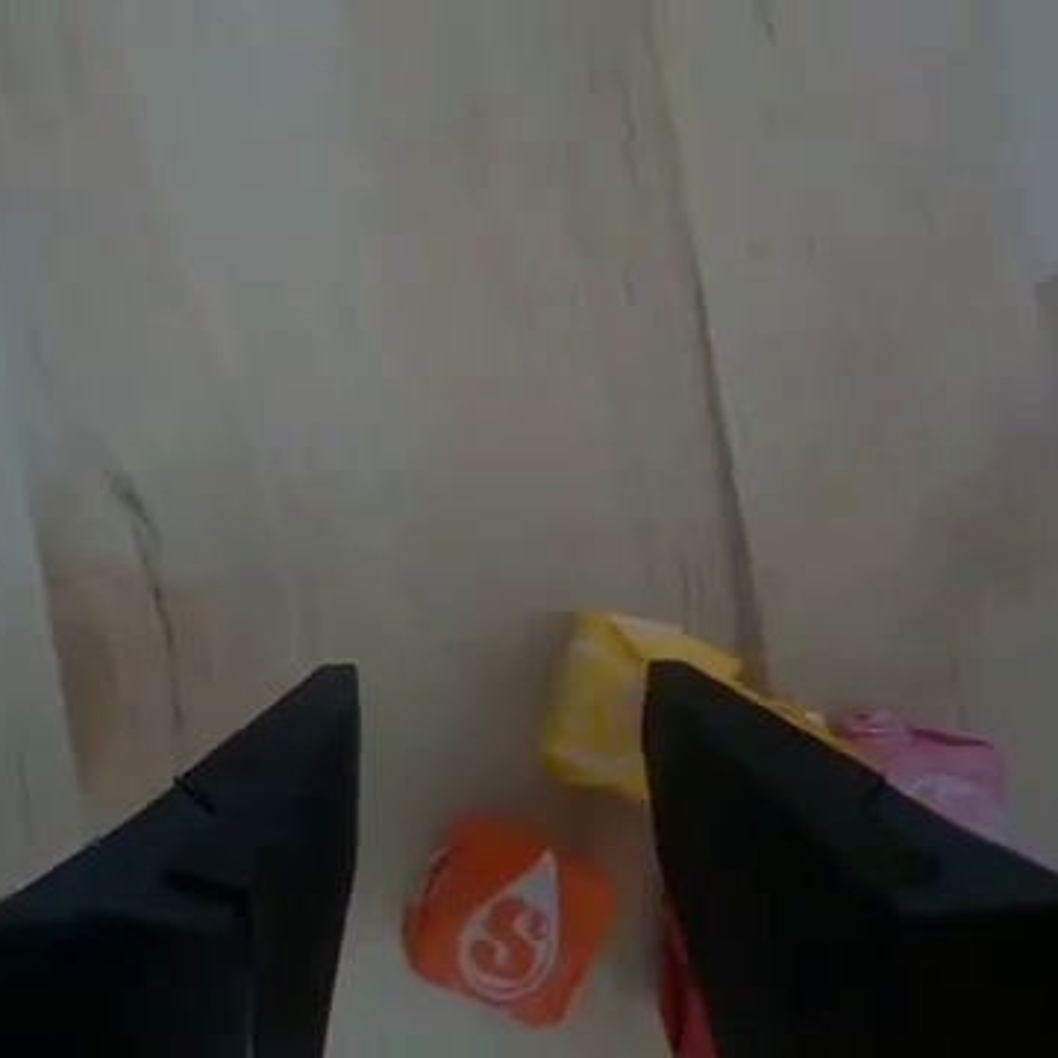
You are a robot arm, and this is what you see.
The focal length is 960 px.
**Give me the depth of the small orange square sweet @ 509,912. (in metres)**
0.111 m

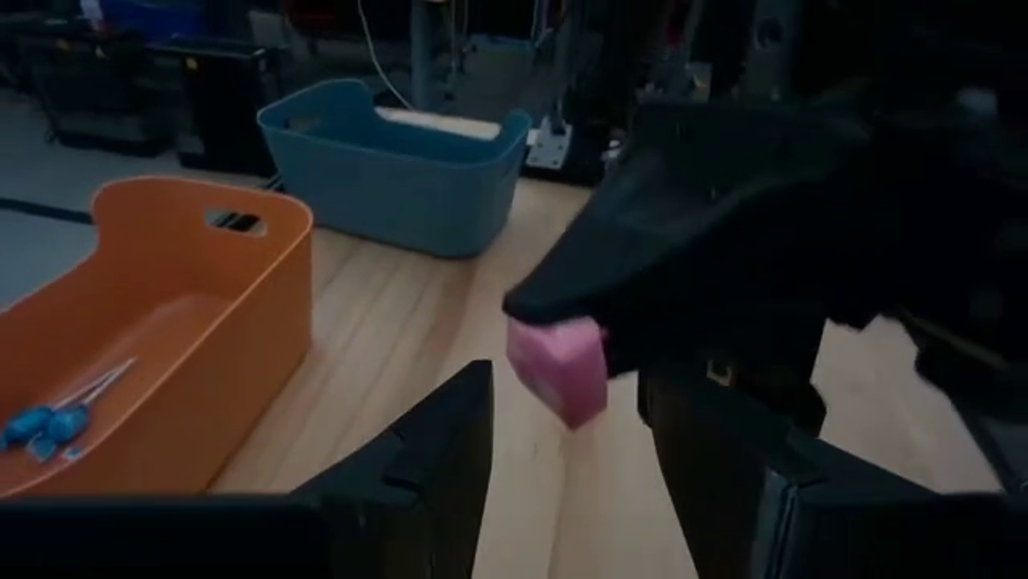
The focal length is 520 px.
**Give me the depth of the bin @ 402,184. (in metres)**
0.518 m

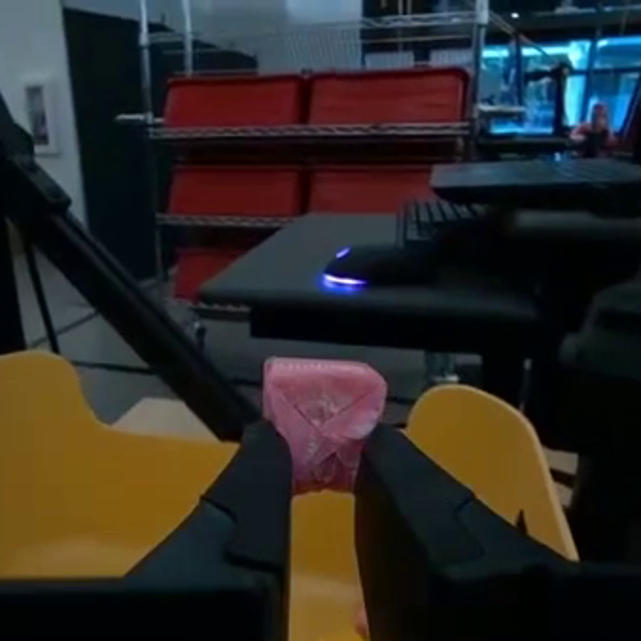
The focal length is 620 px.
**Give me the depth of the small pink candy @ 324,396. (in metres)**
0.099 m

